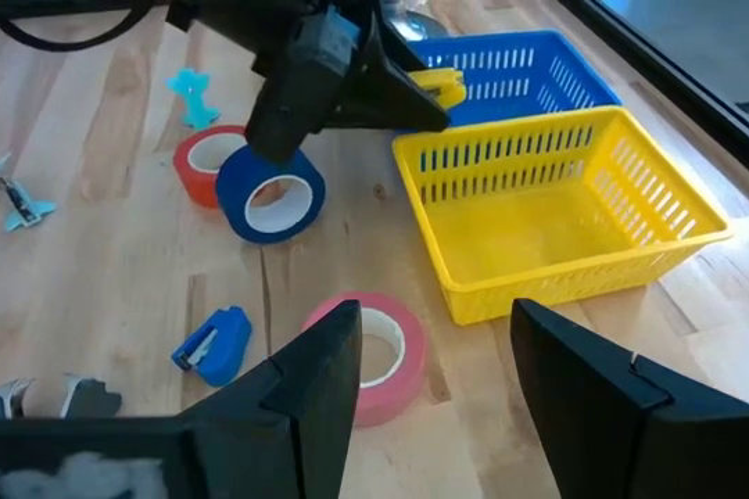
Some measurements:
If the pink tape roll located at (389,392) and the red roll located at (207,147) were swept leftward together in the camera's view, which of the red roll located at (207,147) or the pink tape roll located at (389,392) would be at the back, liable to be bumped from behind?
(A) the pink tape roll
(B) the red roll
A
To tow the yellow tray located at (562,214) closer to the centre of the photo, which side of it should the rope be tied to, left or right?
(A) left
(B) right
A
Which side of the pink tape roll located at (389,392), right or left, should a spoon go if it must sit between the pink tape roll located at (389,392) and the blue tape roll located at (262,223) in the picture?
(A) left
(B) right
A
